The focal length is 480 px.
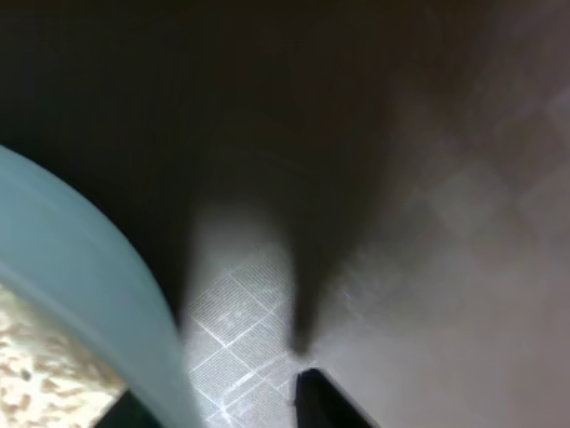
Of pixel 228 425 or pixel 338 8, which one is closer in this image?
pixel 338 8

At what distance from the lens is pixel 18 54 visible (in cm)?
7.4

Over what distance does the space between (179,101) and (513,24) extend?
5.7 cm

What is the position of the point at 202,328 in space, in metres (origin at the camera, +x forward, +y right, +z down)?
(0.099, -0.018, 0.024)

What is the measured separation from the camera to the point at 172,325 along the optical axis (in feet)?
0.319

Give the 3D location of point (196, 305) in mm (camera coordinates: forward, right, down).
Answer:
(97, -18, 19)

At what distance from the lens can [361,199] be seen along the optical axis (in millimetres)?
93

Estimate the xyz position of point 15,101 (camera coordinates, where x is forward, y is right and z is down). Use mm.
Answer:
(76, -45, -19)

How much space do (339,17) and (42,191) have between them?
0.189 feet

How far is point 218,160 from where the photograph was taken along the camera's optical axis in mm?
86

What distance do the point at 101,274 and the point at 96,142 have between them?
2.3cm

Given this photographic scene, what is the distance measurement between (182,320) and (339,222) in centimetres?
3.8

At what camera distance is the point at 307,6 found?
0.258 ft

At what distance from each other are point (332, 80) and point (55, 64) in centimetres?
4.6

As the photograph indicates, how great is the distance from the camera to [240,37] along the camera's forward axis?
7.9 cm

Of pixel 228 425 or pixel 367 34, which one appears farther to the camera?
pixel 228 425

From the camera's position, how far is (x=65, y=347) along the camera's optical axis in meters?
0.084

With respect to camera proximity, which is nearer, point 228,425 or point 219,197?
point 219,197

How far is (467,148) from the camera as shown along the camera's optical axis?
3.64 inches

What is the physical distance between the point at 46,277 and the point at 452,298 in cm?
8.0

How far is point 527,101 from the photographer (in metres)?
0.091
